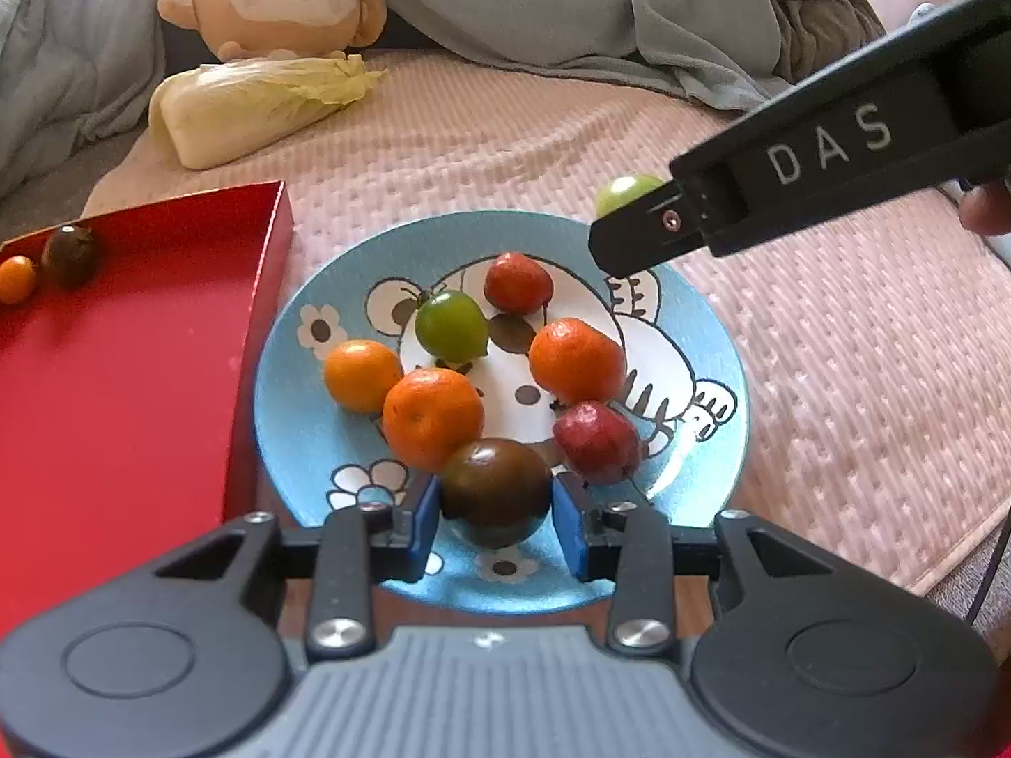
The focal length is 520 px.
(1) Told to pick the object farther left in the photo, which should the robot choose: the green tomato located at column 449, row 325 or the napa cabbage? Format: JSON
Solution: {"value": "the napa cabbage"}
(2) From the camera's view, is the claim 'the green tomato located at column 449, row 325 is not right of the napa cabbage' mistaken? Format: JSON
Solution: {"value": "yes"}
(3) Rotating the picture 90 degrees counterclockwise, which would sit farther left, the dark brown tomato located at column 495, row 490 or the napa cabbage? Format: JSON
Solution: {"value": "the napa cabbage"}
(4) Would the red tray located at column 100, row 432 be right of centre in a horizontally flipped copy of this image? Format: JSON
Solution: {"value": "yes"}
